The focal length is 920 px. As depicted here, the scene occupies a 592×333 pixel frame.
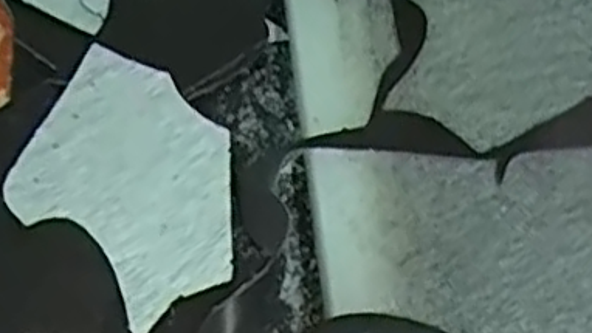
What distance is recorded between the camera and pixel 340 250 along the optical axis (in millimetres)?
393

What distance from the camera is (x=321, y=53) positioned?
1.446ft

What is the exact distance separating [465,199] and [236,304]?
11.1 cm

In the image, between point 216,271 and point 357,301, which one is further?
point 216,271

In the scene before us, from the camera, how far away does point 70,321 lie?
391 mm

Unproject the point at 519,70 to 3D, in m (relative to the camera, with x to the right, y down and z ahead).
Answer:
(0.108, -0.046, 0.436)

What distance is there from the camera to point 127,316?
1.312ft

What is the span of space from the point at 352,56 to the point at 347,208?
0.080m

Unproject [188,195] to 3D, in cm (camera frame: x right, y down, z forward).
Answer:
(-5.0, 1.4, 42.8)

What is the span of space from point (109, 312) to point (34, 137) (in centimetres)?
8.5

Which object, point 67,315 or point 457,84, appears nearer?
point 67,315

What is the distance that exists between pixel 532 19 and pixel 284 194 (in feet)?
0.495

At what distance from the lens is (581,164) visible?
16.34 inches

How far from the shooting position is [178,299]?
407mm

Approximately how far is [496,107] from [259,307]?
0.473 ft

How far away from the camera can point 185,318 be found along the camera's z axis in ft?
1.325

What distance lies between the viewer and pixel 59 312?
39.1cm

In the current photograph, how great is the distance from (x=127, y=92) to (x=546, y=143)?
0.201 m

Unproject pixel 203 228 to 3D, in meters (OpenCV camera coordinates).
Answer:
(-0.042, 0.028, 0.421)

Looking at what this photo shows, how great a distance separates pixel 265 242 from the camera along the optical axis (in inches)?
16.50

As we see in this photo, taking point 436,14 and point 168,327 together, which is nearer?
point 168,327
